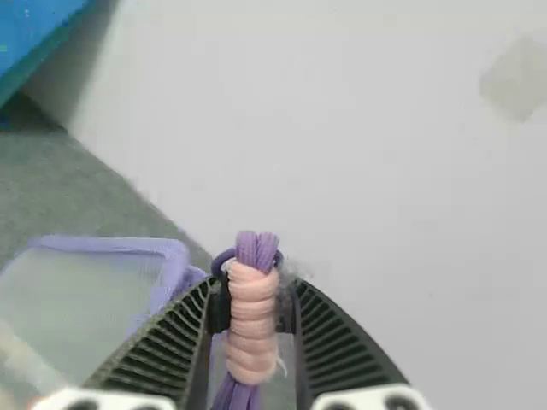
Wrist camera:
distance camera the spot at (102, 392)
around 7.1 centimeters

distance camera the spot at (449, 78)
around 37.6 centimeters

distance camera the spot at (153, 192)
around 52.4 centimeters

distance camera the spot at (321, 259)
around 47.0 centimeters

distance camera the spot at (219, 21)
around 43.3 centimeters

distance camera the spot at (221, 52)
around 44.2 centimeters

